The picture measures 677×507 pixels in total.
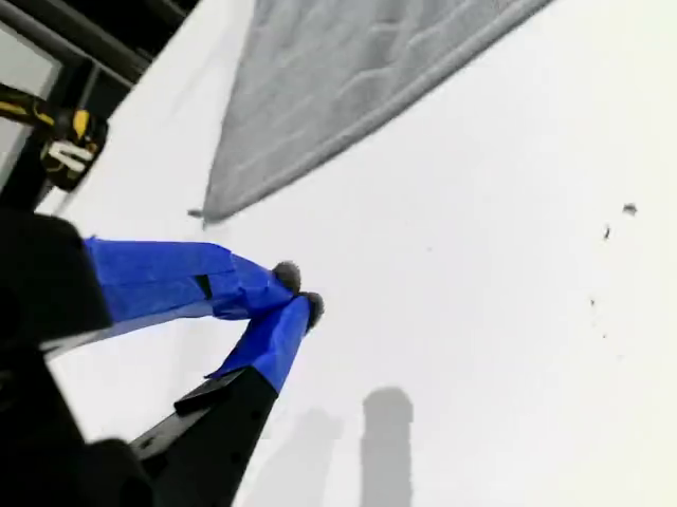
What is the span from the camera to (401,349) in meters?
0.172

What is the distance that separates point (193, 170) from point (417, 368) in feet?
0.922

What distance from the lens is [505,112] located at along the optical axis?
180 millimetres

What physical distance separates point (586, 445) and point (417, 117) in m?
0.148

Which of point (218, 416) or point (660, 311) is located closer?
point (218, 416)

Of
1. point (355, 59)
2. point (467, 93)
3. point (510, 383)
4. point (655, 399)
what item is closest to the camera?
point (655, 399)

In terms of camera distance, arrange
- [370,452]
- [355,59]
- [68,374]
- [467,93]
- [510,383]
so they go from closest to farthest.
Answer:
1. [510,383]
2. [370,452]
3. [467,93]
4. [355,59]
5. [68,374]

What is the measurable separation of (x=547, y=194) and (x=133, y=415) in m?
0.269

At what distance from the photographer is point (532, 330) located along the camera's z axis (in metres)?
0.141

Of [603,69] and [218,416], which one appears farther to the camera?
[603,69]

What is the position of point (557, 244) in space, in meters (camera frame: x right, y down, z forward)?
(0.065, -0.002, 0.146)

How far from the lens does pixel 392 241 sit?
0.196 m

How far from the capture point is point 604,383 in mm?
123

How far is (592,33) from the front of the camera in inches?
6.50

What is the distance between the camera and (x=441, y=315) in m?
0.165

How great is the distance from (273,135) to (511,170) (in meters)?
0.177

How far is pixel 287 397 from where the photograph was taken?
20.6 cm

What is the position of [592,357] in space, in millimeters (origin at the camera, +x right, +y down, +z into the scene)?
(66, 28, 127)

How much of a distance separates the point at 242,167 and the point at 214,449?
0.252 m

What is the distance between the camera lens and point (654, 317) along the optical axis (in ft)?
0.396

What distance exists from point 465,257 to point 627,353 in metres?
0.059

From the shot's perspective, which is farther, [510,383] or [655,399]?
[510,383]

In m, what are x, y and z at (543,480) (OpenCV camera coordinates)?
(0.052, 0.059, 0.125)
